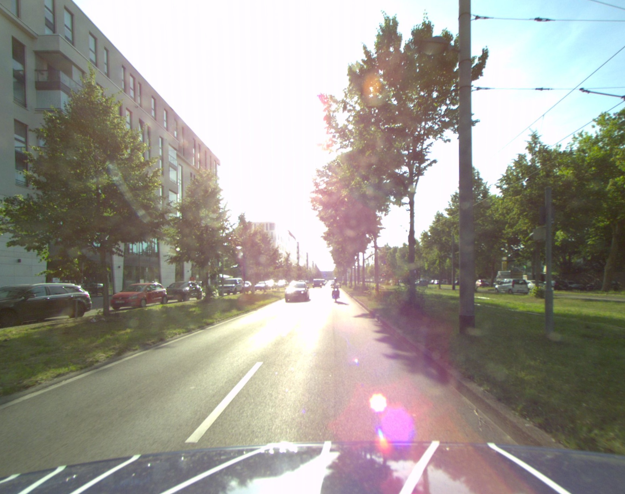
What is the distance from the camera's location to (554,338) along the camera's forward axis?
24.5ft

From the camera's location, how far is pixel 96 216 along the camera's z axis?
1233 centimetres

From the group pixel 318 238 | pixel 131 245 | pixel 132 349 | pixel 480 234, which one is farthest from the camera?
pixel 480 234

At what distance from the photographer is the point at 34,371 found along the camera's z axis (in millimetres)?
6033

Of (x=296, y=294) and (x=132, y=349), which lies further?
(x=296, y=294)

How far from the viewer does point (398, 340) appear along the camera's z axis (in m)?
7.81

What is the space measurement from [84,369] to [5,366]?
174 centimetres

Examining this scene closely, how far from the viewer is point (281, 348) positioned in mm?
7718

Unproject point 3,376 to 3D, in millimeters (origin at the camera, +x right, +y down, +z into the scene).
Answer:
(-5565, 2353, 5820)

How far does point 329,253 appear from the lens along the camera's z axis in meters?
42.7

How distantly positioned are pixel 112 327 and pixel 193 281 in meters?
40.1

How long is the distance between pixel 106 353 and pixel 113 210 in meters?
7.17

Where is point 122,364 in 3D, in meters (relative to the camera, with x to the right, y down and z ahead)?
(-4.01, 2.50, 6.72)

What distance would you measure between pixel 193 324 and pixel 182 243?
29.1 ft

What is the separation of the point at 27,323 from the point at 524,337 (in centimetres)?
1595

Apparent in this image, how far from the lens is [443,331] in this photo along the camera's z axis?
8.88 meters

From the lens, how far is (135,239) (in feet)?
40.2

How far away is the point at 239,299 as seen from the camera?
26717 mm

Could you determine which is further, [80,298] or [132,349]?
[80,298]

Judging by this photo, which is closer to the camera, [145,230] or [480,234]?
[145,230]

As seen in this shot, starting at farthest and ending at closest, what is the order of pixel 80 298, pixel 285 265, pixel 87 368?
pixel 285 265
pixel 80 298
pixel 87 368

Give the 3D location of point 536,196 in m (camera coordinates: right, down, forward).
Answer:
(14.07, -3.11, 19.70)

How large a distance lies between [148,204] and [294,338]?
27.6ft
